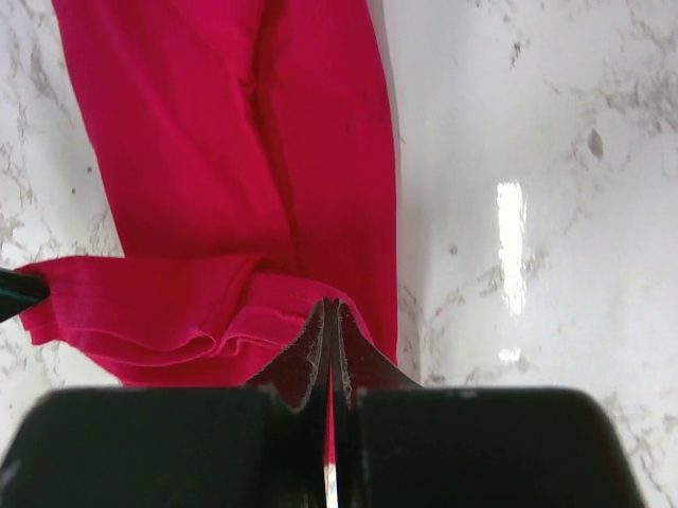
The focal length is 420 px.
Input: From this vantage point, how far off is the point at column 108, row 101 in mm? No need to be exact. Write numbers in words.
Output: two hundred thirty millimetres
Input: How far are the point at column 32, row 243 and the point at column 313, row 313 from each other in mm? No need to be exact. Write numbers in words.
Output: two hundred seventy-nine millimetres
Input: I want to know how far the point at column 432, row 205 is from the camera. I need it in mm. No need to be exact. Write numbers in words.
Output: two hundred sixteen millimetres
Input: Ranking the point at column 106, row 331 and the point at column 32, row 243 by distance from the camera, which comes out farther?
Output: the point at column 32, row 243
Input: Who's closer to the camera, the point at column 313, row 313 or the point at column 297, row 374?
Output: the point at column 297, row 374
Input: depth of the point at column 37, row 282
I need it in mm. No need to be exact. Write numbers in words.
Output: two hundred three millimetres
